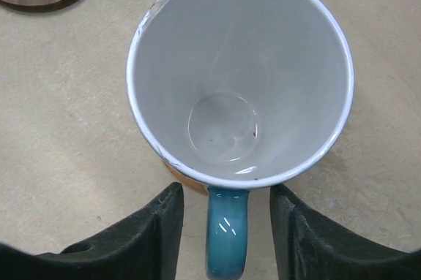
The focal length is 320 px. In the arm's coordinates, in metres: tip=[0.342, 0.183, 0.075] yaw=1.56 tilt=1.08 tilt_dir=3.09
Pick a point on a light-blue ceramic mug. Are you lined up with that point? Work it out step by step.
Light-blue ceramic mug: pixel (239, 85)
Spot straight below the gripper: (226, 188)
Error right in the picture ≈ 0.009 m
Error up in the picture ≈ 0.062 m
Picture right, in the arm's axes = (cos(yaw), sin(yaw)) = (cos(1.56), sin(1.56)) = (0.011, 1.000)
Picture up, in the arm's axes = (-sin(yaw), cos(yaw)) = (-1.000, 0.011)
Move = error right × picture right + error up × picture up = 0.009 × (0.011, 1.000) + 0.062 × (-1.000, 0.011) = (-0.062, 0.010) m
Goal = tip + move = (0.342, 0.183) + (-0.062, 0.010) = (0.280, 0.193) m
Distance to move = √((-0.062)² + 0.010²) = 0.063 m
Lined up (within 0.02 m)? 0.063 ≥ 0.02, so no
